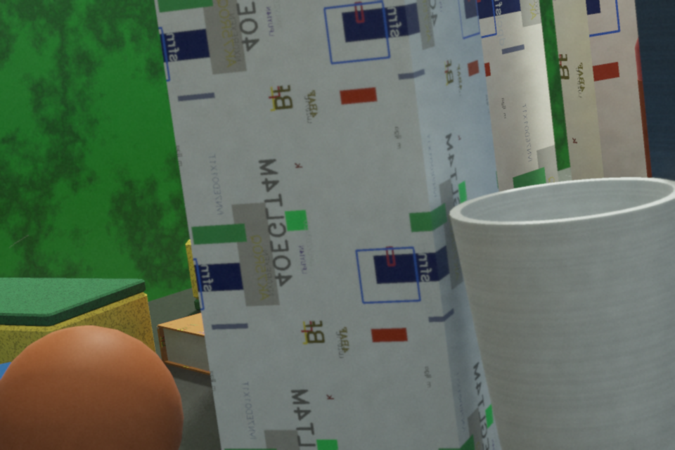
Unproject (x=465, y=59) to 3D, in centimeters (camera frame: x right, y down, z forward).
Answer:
(4.0, -5.2, 49.7)

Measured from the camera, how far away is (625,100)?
90.0 cm

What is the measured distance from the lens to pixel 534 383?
17.08 inches

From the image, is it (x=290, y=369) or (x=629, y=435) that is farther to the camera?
(x=290, y=369)

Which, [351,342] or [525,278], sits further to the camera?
[351,342]

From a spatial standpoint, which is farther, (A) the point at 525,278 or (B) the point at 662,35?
(B) the point at 662,35

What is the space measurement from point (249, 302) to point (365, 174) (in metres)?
0.057

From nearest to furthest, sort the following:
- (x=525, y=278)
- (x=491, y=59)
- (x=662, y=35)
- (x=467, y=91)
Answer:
(x=525, y=278) < (x=662, y=35) < (x=467, y=91) < (x=491, y=59)

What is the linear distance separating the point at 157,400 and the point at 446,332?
11.9 centimetres

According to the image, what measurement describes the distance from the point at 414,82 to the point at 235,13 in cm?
5.9

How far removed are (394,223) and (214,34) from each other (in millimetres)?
78

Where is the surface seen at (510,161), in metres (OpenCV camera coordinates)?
(0.101, -0.037, 0.921)

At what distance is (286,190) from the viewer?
474 millimetres

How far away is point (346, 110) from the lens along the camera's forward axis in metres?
0.462

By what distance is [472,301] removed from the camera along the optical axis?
447mm

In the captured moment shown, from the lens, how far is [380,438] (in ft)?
1.573

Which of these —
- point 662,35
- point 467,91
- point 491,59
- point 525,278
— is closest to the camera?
point 525,278

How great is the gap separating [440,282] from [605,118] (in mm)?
457

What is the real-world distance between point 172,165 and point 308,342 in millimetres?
859

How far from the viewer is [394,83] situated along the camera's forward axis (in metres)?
0.455

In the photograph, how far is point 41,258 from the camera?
1233mm

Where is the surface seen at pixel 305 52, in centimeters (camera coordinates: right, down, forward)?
(-0.9, -5.0, 46.3)

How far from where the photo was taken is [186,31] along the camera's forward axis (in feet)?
1.562
